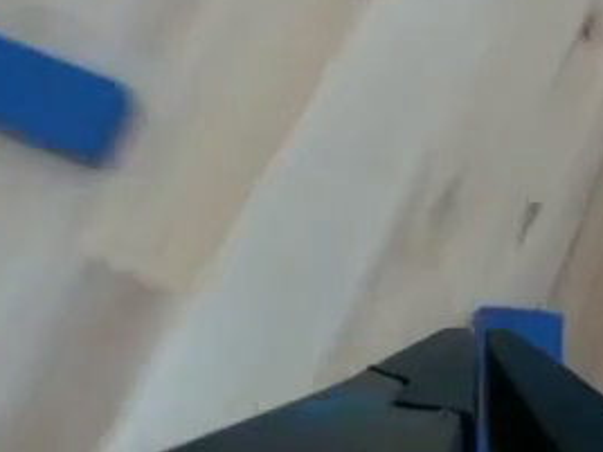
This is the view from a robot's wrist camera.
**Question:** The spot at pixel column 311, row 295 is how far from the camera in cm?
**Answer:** 21.9cm

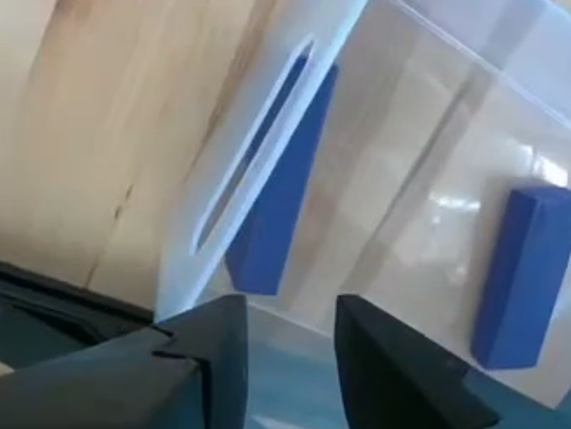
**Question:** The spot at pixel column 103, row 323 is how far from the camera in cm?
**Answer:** 18.5cm

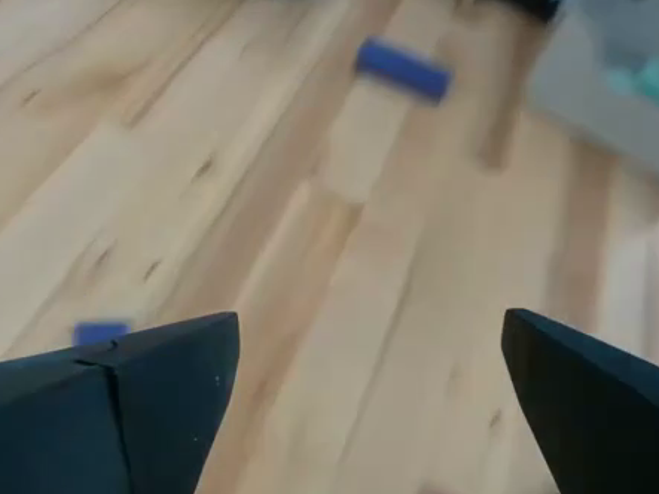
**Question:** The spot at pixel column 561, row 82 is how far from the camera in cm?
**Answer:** 38.2cm

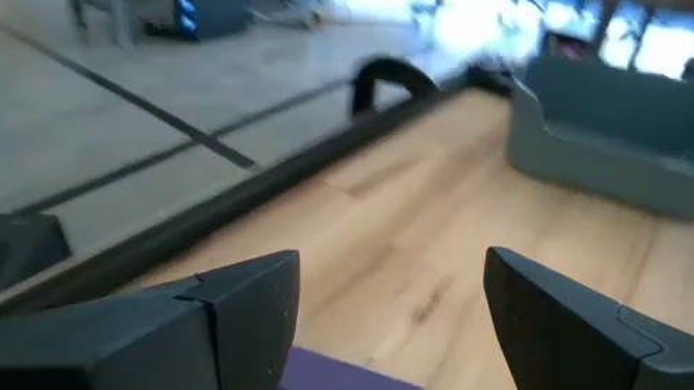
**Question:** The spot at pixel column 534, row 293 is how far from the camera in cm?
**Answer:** 8.2cm

